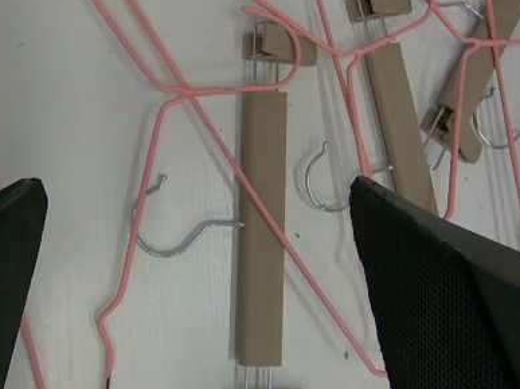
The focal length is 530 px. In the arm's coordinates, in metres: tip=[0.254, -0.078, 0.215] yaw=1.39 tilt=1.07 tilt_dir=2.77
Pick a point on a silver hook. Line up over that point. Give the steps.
Silver hook: pixel (206, 224)
Where the gripper would land: (95, 203)
Gap right in the image ≈ 0.076 m
Gap up in the image ≈ -0.014 m
Image right, in the arm's axes = (cos(yaw), sin(yaw)) = (cos(1.39), sin(1.39)) = (0.180, 0.984)
Image up, in the arm's axes = (-sin(yaw), cos(yaw)) = (-0.984, 0.180)
Move = gap right · image right + gap up · image up = 0.076 · (0.180, 0.984) + (-0.014) · (-0.984, 0.180) = (0.027, 0.072) m
Goal = tip + move = (0.254, -0.078) + (0.027, 0.072) = (0.281, -0.006) m
Length of the move = √(0.027² + 0.072²) = 0.077 m
Lined up before the move (within 0.02 m)? 0.077 ≥ 0.02, so no
